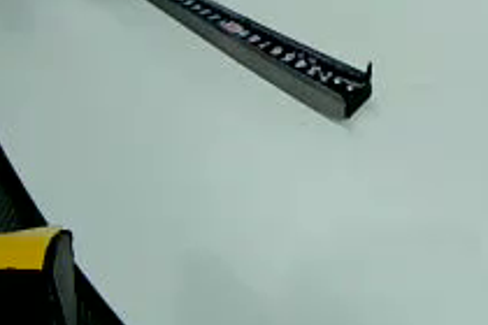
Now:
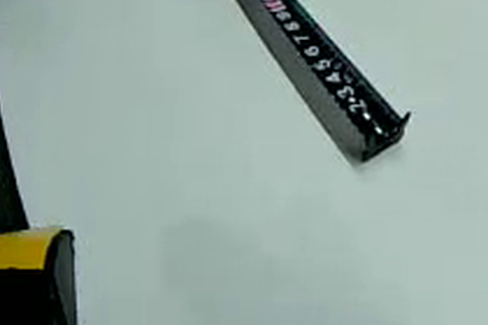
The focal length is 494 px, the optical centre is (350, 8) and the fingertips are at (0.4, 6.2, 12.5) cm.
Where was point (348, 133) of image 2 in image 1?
[327, 101]
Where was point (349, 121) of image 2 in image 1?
[326, 90]
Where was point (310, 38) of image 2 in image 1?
[271, 42]
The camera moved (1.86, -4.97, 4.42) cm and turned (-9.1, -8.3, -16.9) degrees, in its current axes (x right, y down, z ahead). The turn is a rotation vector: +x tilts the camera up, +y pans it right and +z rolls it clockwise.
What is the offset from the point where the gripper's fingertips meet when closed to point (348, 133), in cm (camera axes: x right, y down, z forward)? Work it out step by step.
Same point in image 1: (327, 101)
Lens distortion: small
Without the rotation = (327, 101) rotated by (9.1, 8.3, 16.9) degrees = (383, 22)
Shift in y = 22 - 133 = -111 px
Pixels from centre = 22 - 8 = 14 px
Depth = (focal length * move down - pixels from centre * move ahead) / shift = (494 * (-4.97) - 14 * 4.42) / (-111) = (-2455.18 - 61.88) / (-111) = -2517.06 / (-111) = 22.7 cm
Right of the camera: about -0.1 cm
Down from the camera: about 5.9 cm
Offset = (right, down, depth) - fingertips = (-0.1, 5.9, 22.7) - (0.4, 6.2, 12.5) = (-0.5, -0.3, 10.2) cm
Would closing now pinch that exact spot? no
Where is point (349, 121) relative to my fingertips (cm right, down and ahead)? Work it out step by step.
Same point in image 1: (326, 90)
Lens distortion: small
Without the rotation = (326, 90) rotated by (9.1, 8.3, 16.9) degrees = (386, 12)
Shift in y = 12 - 121 = -109 px
Pixels from centre = 12 - 8 = 4 px
Depth = (focal length * move down - pixels from centre * move ahead) / shift = (494 * (-4.97) - 4 * 4.42) / (-109) = (-2455.18 - 17.68) / (-109) = -2472.86 / (-109) = 22.7 cm
Right of the camera = (x - centre x) * depth / focal length = (349 - 350) * 22.7 / 494 = 0.0 cm
Down from the camera = (y - centre y) * depth / focal length = (121 - 8) * 22.7 / 494 = 5.2 cm
Offset = (right, down, depth) - fingertips = (0.0, 5.2, 22.7) - (0.4, 6.2, 12.5) = (-0.4, -1.0, 10.2) cm
Would closing now pinch that exact spot? no
